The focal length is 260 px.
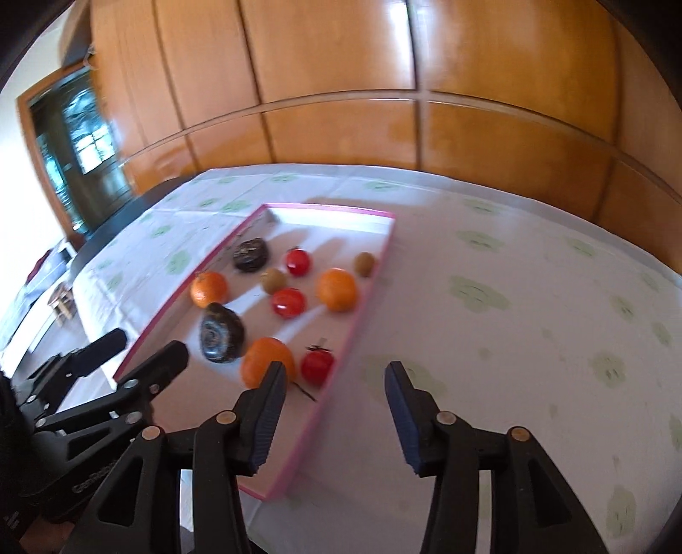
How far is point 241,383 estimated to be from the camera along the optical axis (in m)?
0.196

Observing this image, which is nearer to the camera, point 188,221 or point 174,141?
point 188,221

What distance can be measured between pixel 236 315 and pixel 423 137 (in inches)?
18.10

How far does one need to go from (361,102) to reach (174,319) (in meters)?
0.496

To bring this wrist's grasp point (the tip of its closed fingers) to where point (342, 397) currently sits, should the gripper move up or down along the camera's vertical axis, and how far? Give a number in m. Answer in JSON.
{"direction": "down", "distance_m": 0.038}

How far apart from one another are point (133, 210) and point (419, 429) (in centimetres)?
96.9

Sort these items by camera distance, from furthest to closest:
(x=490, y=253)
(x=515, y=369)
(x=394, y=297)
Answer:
(x=490, y=253)
(x=394, y=297)
(x=515, y=369)

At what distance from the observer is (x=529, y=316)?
20.9 centimetres

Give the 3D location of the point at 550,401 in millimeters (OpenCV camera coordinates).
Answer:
(178, 86, 150)

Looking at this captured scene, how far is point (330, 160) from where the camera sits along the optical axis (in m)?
0.547

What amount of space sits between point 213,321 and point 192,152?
853 millimetres

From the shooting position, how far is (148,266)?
36.0 cm

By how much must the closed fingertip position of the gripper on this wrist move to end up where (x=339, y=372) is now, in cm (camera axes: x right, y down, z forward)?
(0.2, 2.2, 6.8)

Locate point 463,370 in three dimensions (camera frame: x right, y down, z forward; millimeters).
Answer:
(102, 58, 187)

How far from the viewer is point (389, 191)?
0.393m

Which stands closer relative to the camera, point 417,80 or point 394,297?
point 394,297

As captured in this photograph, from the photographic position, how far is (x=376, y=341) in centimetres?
21.6

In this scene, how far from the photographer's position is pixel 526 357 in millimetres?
182

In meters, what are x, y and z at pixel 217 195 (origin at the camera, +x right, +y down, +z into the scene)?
(-0.261, -0.225, 0.505)

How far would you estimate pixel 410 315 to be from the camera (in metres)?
0.230

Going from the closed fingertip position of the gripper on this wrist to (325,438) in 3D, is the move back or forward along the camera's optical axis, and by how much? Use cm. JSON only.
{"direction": "forward", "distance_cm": 3.5}

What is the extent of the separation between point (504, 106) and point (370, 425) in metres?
0.507

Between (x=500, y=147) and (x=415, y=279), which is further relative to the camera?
(x=500, y=147)

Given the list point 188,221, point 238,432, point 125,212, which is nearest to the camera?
point 238,432

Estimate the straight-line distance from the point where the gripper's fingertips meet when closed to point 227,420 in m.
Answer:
0.067

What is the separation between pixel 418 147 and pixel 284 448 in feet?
1.726

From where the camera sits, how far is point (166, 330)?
0.234 m
